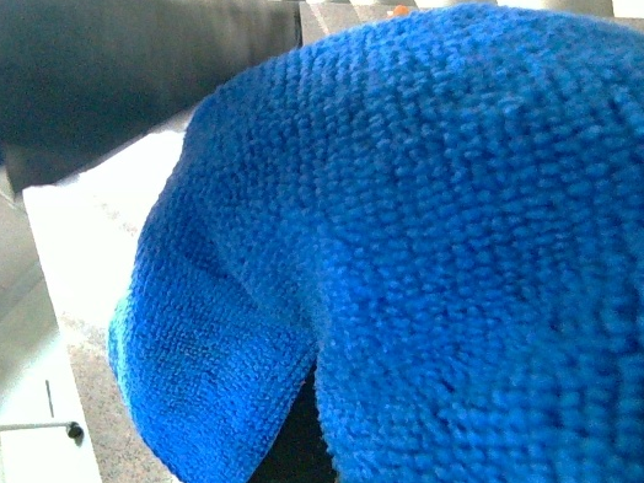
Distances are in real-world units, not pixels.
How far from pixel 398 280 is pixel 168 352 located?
61 mm

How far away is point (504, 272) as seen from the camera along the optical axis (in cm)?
6.1

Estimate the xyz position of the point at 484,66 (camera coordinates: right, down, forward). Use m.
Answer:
(0.022, -0.023, 0.065)

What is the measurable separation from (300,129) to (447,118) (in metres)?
0.02

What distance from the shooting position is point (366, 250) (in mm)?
64

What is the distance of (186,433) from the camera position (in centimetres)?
10.7

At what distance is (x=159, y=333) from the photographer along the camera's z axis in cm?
10.1

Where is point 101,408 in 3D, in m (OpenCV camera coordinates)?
(-0.236, 0.179, 0.518)

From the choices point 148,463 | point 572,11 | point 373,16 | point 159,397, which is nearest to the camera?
point 159,397

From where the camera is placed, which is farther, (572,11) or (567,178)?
(572,11)

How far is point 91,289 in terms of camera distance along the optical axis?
2.235 ft

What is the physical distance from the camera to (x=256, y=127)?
2.93 inches

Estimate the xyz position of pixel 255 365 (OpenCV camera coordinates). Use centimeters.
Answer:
(-1.3, 2.4, 9.7)

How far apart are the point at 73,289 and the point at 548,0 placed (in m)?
0.71

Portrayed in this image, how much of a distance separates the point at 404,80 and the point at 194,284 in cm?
5.5

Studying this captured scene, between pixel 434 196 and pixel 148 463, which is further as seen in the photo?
pixel 148 463

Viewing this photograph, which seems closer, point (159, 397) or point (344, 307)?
point (344, 307)

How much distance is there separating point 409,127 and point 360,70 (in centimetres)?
1.3

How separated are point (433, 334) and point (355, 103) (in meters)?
0.03

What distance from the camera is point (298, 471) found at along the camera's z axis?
62 mm

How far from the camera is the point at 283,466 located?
62 mm

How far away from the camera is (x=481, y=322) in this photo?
6.1 cm

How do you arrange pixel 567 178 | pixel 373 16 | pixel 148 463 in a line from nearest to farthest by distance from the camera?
pixel 567 178
pixel 148 463
pixel 373 16
